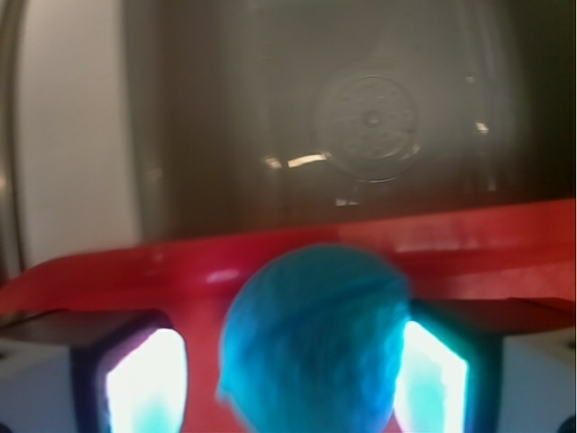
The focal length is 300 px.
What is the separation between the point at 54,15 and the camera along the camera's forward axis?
10.2 centimetres

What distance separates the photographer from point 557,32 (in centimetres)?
9.2

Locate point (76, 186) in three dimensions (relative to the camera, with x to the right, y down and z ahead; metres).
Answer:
(-0.071, -0.012, 0.104)

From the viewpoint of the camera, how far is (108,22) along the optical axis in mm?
101

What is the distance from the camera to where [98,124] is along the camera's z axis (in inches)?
4.04

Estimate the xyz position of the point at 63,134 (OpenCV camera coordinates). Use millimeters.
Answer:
(-77, -31, 103)

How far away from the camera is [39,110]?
0.103 metres

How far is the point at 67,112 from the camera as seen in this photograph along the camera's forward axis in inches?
4.05

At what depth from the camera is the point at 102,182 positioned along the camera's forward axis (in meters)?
0.103

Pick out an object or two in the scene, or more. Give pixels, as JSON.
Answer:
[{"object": "blue ball", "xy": [311, 347]}]

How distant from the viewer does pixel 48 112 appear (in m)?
0.103
